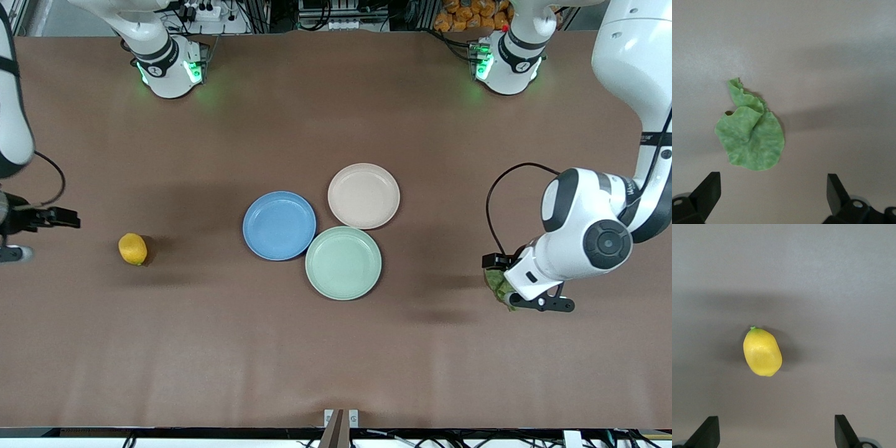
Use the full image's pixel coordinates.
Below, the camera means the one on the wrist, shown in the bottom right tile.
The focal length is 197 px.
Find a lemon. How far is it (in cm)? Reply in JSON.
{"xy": [762, 351], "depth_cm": 32.6}
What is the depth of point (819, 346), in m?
0.376
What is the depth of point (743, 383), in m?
0.403
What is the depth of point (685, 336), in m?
0.375
